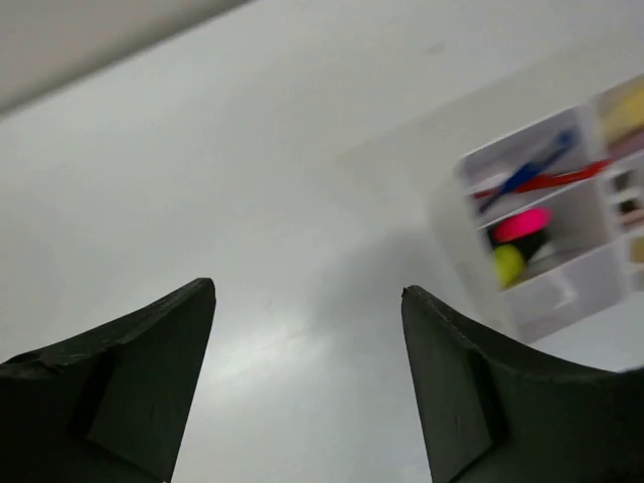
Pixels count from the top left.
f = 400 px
Input: which one is more distant the point at (19, 37) or the point at (41, 457)
(1) the point at (41, 457) (2) the point at (19, 37)
Output: 2
Input: What distance is there between the point at (19, 37) and the point at (117, 234)?
(1) 7cm (2) 4cm (3) 20cm (4) 12cm
Output: 3
Input: Give me the range from the camera to the point at (416, 173).
(1) 18cm (2) 40cm
Output: 2
